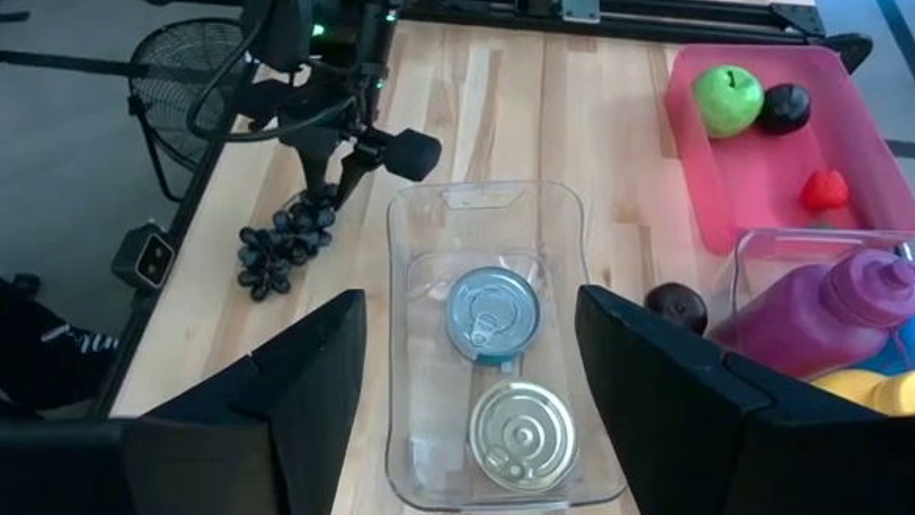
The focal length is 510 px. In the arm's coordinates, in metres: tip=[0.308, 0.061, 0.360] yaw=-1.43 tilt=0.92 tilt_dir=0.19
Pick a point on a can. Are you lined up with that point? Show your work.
Can: pixel (521, 429)
Where the gripper would land if lowered straight down: (471, 488)
Error right in the image ≈ 0.041 m
Error up in the image ≈ 0.039 m
Image right, in the arm's axes = (cos(yaw), sin(yaw)) = (cos(-1.43), sin(-1.43)) = (0.140, -0.990)
Image up, in the arm's axes = (-sin(yaw), cos(yaw)) = (0.990, 0.140)
Move = error right × image right + error up × image up = 0.041 × (0.140, -0.990) + 0.039 × (0.990, 0.140) = (0.044, -0.035) m
Target = tip + move = (0.308, 0.061) + (0.044, -0.035) = (0.352, 0.026) m
Distance to move = √(0.044² + (-0.035)²) = 0.056 m
Lined up (within 0.02 m)? 0.056 ≥ 0.02, so no
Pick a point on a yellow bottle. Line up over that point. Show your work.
Yellow bottle: pixel (901, 394)
Where the gripper would land if lowered straight down: (471, 488)
Error right in the image ≈ 0.243 m
Error up in the image ≈ 0.032 m
Image right, in the arm's axes = (cos(yaw), sin(yaw)) = (cos(-1.43), sin(-1.43)) = (0.140, -0.990)
Image up, in the arm's axes = (-sin(yaw), cos(yaw)) = (0.990, 0.140)
Move = error right × image right + error up × image up = 0.243 × (0.140, -0.990) + 0.032 × (0.990, 0.140) = (0.066, -0.236) m
Target = tip + move = (0.308, 0.061) + (0.066, -0.236) = (0.374, -0.175) m
Distance to move = √(0.066² + (-0.236)²) = 0.245 m
Lined up already (within 0.02 m)? 0.245 ≥ 0.02, so no
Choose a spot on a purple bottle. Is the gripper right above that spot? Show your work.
Purple bottle: pixel (824, 317)
Where the gripper would land if lowered straight down: (471, 488)
Error right in the image ≈ 0.244 m
Error up in the image ≈ 0.093 m
Image right, in the arm's axes = (cos(yaw), sin(yaw)) = (cos(-1.43), sin(-1.43)) = (0.140, -0.990)
Image up, in the arm's axes = (-sin(yaw), cos(yaw)) = (0.990, 0.140)
Move = error right × image right + error up × image up = 0.244 × (0.140, -0.990) + 0.093 × (0.990, 0.140) = (0.126, -0.229) m
Target = tip + move = (0.308, 0.061) + (0.126, -0.229) = (0.434, -0.168) m
Distance to move = √(0.126² + (-0.229)²) = 0.261 m
Lined up (within 0.02 m)? 0.261 ≥ 0.02, so no
